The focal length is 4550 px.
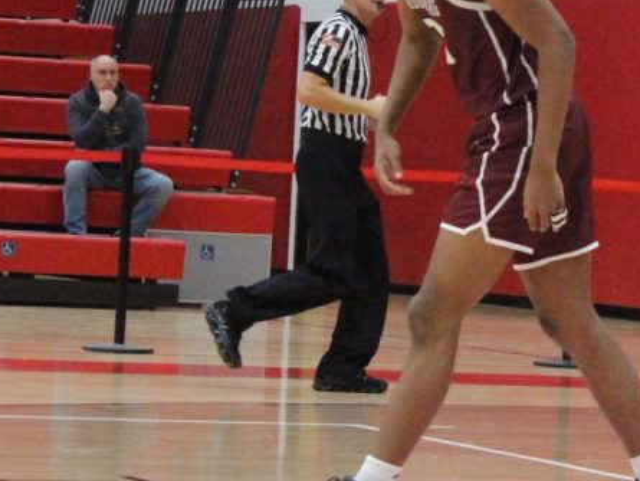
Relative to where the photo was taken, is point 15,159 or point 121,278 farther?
point 15,159

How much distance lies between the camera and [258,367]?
70.8 feet

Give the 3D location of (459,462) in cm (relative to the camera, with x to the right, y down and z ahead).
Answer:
(44, 71, 1452)

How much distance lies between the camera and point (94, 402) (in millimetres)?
17416

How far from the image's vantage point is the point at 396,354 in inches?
953

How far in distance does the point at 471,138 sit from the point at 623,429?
0.81 m

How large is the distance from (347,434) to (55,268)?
45.2 feet

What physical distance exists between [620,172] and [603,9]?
1171 mm

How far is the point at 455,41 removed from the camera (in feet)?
36.4

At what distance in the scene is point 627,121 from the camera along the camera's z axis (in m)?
32.1

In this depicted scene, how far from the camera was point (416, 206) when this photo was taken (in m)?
37.0

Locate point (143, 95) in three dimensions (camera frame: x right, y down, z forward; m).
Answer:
(-1.35, -1.10, 34.72)

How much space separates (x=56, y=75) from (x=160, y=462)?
64.1ft

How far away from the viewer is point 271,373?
20999mm

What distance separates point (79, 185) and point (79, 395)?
1247 cm

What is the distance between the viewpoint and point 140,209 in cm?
3042

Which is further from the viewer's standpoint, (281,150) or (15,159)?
(281,150)

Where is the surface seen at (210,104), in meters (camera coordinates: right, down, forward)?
(-0.83, -1.03, 34.59)

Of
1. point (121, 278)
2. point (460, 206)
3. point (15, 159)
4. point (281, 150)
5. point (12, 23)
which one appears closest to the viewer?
point (460, 206)

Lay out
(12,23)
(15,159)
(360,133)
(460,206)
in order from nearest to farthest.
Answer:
(460,206), (360,133), (15,159), (12,23)

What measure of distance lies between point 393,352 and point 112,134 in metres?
5.91

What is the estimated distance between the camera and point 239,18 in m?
36.7

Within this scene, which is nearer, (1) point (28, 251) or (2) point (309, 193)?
(2) point (309, 193)
